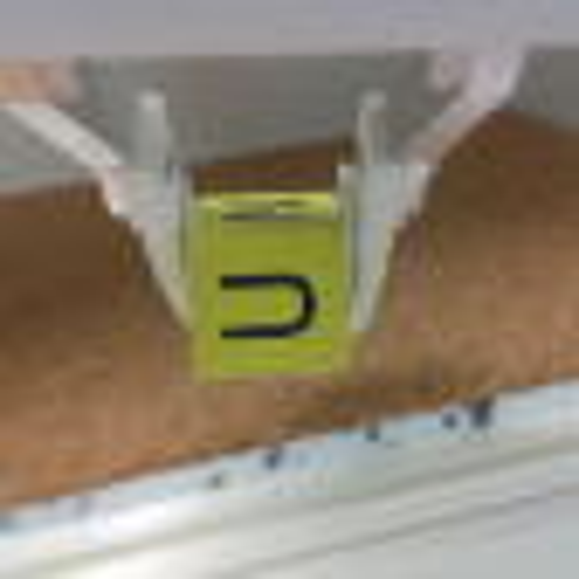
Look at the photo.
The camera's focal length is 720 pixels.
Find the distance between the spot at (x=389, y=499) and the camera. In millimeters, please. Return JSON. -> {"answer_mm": 200}
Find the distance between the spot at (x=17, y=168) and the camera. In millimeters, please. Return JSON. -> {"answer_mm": 460}
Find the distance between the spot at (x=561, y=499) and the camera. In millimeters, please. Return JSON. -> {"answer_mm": 194}
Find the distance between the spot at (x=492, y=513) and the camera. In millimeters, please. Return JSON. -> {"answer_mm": 192}
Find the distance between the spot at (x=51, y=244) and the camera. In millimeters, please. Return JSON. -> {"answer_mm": 370}
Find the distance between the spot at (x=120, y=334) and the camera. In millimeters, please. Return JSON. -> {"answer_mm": 276}
